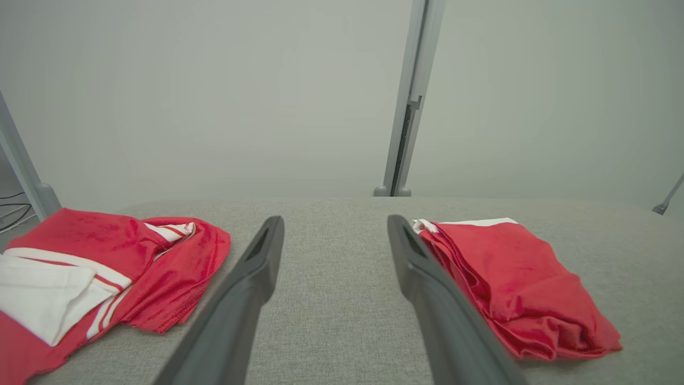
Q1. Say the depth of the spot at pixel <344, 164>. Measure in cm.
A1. 77.0 centimeters from the camera.

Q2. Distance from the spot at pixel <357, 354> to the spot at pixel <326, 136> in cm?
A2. approx 60.3 centimeters

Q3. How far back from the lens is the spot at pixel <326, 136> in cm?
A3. 72.3 centimeters from the camera.

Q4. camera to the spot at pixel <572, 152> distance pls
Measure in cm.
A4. I'd estimate 79.9 centimeters.

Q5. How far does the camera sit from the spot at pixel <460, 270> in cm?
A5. It's about 22.8 centimeters away.

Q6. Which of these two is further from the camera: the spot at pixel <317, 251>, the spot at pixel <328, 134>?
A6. The more distant is the spot at pixel <328, 134>.

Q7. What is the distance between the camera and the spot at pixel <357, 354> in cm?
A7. It's 21.0 centimeters away.

